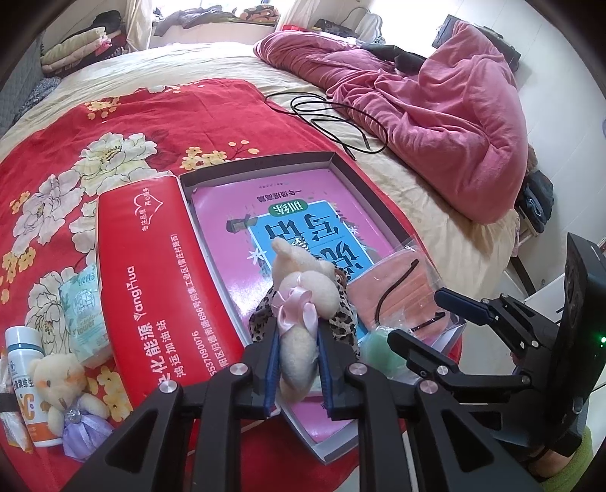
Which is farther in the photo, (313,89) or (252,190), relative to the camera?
(313,89)

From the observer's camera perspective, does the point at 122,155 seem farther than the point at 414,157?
No

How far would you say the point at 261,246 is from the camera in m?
0.234

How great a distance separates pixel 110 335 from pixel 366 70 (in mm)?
804

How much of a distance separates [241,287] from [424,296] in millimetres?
173

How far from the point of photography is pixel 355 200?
0.314 metres

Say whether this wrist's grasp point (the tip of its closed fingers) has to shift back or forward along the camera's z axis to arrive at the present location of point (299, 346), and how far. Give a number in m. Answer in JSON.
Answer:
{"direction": "back", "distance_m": 0.031}

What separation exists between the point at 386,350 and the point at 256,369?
0.118 meters

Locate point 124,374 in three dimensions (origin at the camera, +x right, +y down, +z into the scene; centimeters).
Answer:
(-8.7, 5.4, 8.0)

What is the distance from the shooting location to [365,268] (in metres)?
0.257

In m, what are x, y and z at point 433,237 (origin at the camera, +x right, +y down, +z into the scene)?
(0.224, -0.046, 0.345)

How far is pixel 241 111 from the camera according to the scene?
38.6 centimetres

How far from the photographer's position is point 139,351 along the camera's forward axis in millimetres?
88

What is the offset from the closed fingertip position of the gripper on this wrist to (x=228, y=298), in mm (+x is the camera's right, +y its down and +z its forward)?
(-64, -5, 68)

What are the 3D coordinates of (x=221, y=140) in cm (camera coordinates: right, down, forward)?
(-12.6, -19.6, 31.7)

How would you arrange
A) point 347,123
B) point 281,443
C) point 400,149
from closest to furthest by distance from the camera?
1. point 281,443
2. point 400,149
3. point 347,123

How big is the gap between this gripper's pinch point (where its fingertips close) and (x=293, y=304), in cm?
2.5

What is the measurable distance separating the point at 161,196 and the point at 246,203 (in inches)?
4.99

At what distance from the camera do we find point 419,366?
11.9 centimetres

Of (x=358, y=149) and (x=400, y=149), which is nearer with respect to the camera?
(x=358, y=149)

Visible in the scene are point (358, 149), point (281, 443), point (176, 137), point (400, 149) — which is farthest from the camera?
point (400, 149)

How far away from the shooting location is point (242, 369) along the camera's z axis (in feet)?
0.249

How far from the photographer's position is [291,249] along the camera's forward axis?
0.143 meters

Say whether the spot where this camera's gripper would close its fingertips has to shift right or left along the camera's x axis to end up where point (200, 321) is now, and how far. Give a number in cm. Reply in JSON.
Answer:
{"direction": "left", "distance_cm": 5.1}

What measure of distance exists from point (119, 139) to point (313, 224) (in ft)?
1.189

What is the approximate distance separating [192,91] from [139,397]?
576 mm

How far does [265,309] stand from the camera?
0.151 meters
